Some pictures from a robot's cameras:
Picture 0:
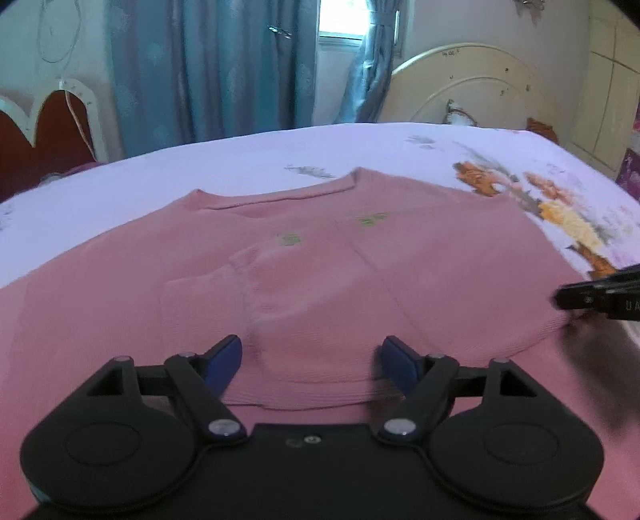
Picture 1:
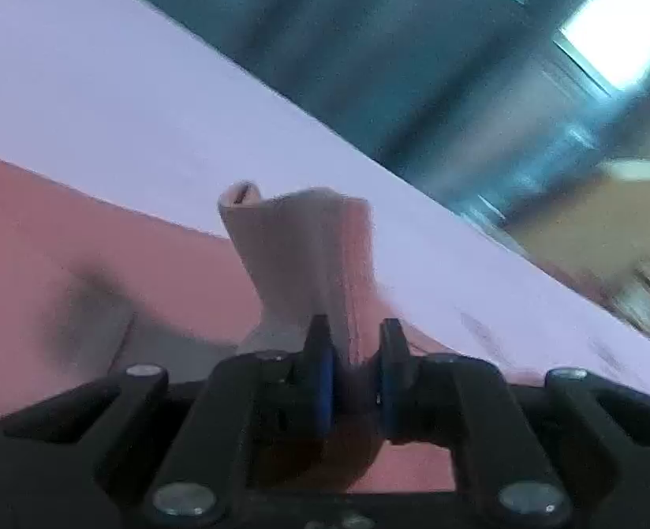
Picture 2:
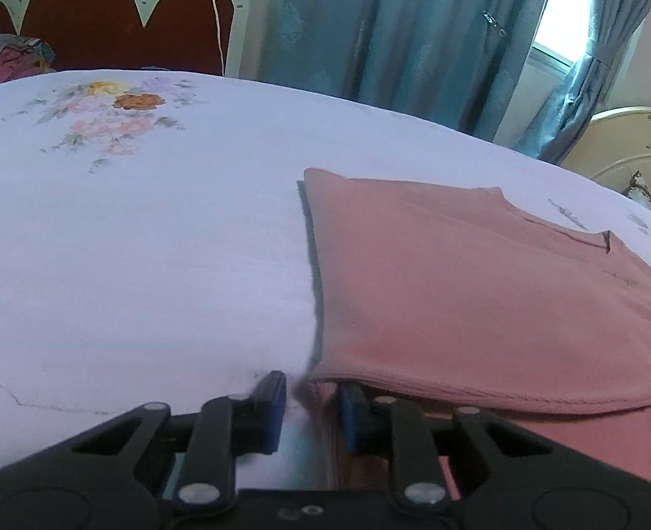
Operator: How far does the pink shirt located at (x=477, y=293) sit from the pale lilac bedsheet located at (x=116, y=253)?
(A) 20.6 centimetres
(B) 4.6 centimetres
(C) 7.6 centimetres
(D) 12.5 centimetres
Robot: (A)
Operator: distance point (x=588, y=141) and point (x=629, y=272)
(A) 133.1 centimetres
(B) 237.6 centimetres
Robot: (A)
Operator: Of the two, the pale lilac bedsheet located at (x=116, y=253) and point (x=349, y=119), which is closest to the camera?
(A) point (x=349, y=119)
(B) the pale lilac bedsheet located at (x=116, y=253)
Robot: (B)
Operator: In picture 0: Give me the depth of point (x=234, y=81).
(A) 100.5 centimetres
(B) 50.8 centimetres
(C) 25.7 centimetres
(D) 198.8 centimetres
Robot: (A)
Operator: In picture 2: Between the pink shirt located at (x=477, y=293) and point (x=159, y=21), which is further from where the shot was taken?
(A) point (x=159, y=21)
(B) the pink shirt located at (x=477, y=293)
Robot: (A)
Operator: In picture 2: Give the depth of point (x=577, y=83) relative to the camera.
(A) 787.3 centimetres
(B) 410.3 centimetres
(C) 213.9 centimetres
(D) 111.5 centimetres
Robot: (D)
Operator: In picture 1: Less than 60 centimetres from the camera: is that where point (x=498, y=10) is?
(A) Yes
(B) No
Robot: (B)
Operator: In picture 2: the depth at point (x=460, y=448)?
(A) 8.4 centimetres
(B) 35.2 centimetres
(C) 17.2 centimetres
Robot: (A)
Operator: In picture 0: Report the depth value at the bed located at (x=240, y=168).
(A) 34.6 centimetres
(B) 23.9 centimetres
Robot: (A)
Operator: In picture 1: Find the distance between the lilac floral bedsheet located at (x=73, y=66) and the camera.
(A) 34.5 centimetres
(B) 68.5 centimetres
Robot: (A)
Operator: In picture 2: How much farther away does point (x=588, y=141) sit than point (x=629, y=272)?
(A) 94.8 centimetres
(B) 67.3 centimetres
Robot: (A)
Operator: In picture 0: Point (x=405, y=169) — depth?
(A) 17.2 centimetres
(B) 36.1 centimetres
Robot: (B)
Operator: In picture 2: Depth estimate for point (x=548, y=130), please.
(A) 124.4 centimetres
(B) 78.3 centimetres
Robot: (A)
